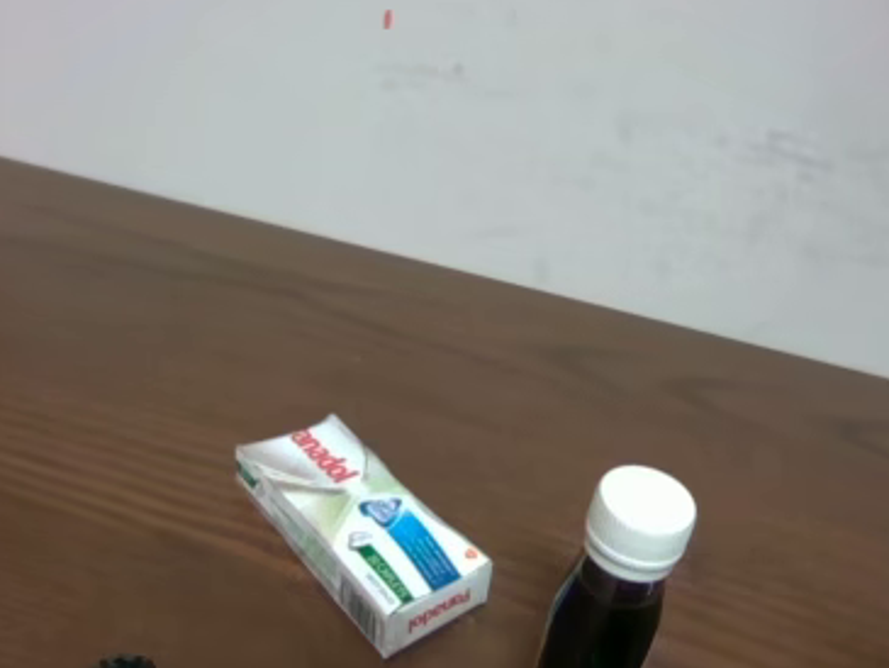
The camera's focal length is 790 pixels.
Looking at the smooth white Panadol packet and the white cap, the one further back is the smooth white Panadol packet.
The width across the white cap works out to 2.8 cm.
distance from the white cap near x=644, y=505 to the smooth white Panadol packet near x=400, y=569 is roughly 11.2 cm
